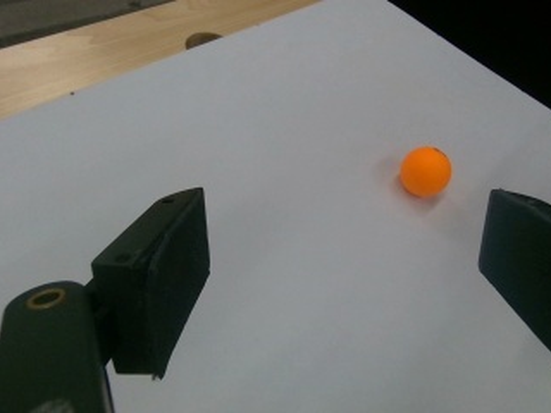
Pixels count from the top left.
In the real world, how wide is the loose ball located at [426, 172]?
(A) 1.6 in (B) 2.7 in
(A) 1.6 in
Please tell me the depth of the loose ball located at [426, 172] as seen from the camera.
(A) 11.4 in (B) 21.6 in
(A) 11.4 in
